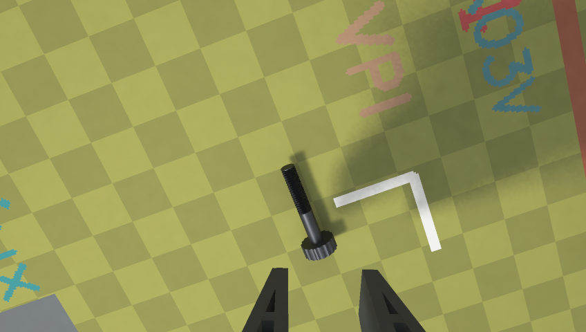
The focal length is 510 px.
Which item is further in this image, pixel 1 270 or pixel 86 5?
pixel 1 270

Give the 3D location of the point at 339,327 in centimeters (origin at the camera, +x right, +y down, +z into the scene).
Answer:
(1.5, 5.0, 15.9)

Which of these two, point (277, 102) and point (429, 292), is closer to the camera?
point (277, 102)

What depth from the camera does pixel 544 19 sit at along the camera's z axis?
5.09 inches

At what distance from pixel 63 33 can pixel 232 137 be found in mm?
49

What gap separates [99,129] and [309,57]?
0.059 meters

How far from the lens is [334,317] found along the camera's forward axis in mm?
158

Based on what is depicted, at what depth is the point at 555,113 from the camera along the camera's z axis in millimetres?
138

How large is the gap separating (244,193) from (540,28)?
8.9cm

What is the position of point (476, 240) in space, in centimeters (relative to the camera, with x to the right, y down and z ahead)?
(5.4, 2.2, 15.0)

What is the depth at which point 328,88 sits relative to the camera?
13.4 centimetres

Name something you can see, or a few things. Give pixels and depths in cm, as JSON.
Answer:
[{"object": "bolt", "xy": [316, 237], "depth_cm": 14.1}]

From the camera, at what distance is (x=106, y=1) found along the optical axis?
4.95 inches

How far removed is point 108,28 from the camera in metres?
0.128

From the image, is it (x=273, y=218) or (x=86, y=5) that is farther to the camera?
(x=273, y=218)

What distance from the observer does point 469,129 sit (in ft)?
0.455

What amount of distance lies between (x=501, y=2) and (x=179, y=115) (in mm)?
87

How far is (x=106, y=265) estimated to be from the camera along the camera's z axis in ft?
0.493
